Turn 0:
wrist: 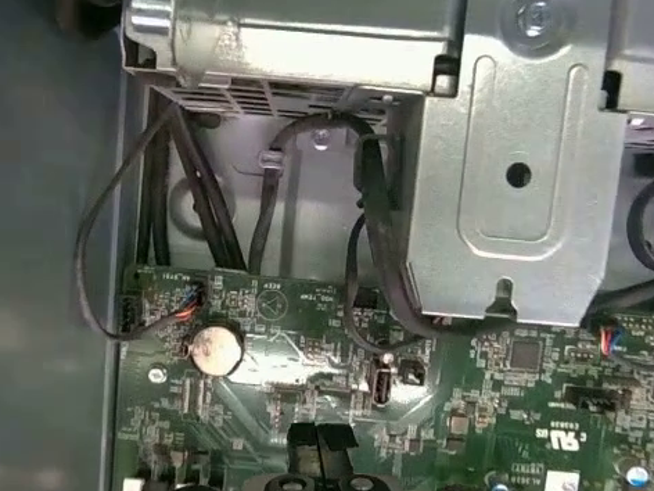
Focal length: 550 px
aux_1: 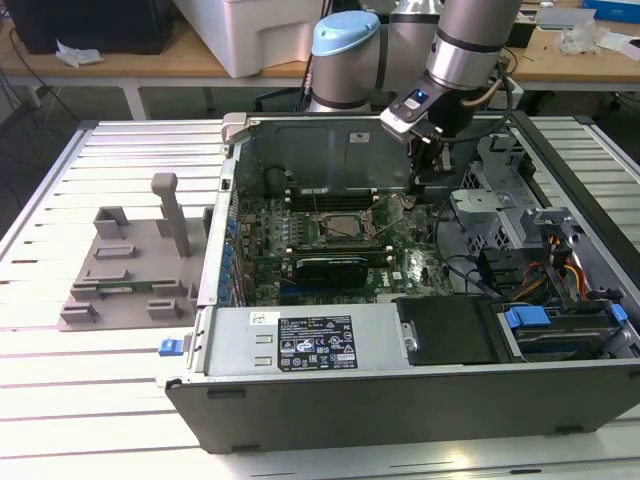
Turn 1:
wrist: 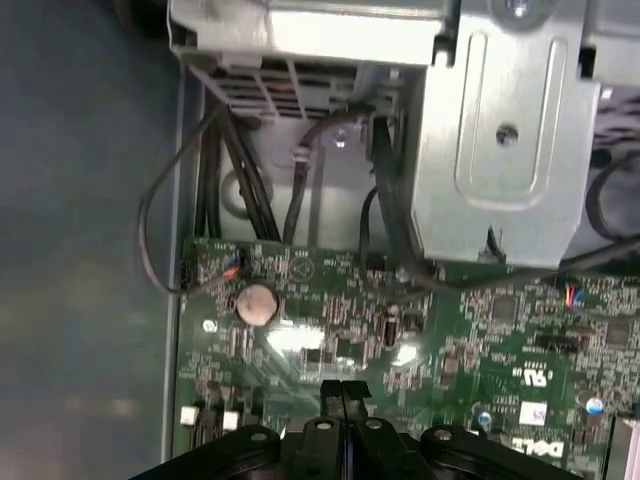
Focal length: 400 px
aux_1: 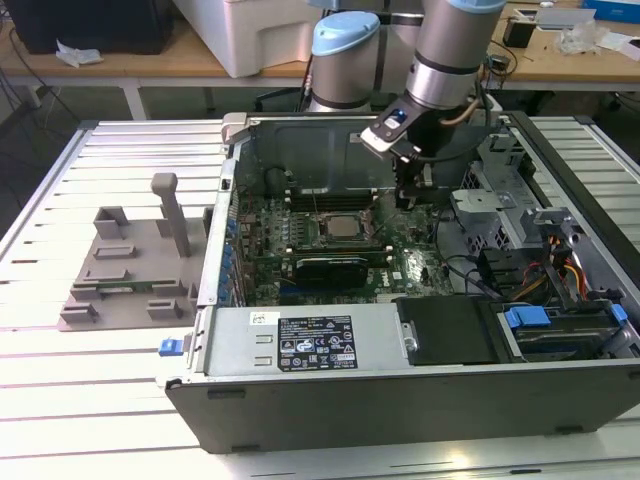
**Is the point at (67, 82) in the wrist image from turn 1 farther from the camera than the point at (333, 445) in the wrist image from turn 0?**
no

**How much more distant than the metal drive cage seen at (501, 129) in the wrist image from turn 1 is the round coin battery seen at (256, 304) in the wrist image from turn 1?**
3 in

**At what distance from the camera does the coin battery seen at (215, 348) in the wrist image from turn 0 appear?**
8 in

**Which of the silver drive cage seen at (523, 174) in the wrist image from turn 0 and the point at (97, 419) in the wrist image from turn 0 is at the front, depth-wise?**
the silver drive cage seen at (523, 174) in the wrist image from turn 0

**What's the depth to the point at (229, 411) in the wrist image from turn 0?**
9 in

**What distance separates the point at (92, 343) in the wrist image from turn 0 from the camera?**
8 in

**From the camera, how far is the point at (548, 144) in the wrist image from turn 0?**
5 in

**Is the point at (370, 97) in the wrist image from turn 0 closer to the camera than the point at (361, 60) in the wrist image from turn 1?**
no

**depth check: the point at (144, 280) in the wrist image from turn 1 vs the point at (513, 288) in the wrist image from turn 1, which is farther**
the point at (513, 288) in the wrist image from turn 1

